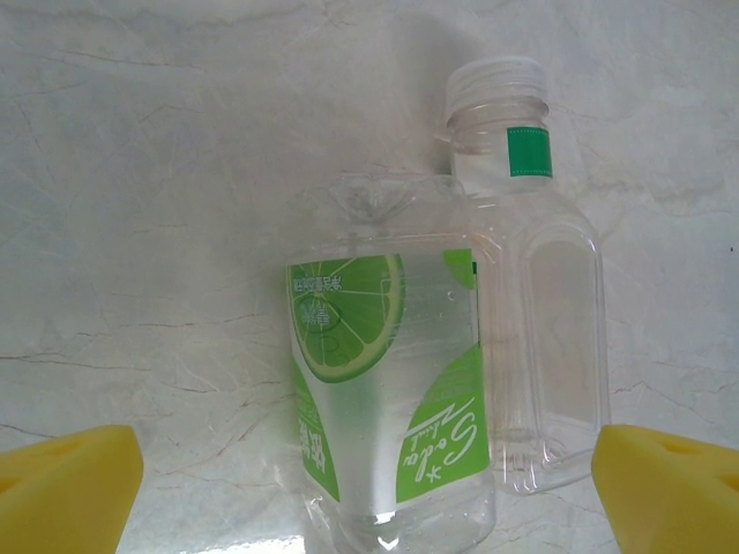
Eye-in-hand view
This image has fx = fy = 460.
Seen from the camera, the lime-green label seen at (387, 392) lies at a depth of 12.8 cm.
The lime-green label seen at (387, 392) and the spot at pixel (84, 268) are 10.3 cm apart.
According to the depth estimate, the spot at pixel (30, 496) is 6.4 cm from the camera.
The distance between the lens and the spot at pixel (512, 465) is 17.0 cm.
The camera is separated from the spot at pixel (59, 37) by 14.2 cm.
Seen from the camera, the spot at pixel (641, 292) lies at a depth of 27.8 cm.
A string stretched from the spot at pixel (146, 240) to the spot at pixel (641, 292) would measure 27.7 cm.
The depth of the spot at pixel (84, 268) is 14.3 cm.
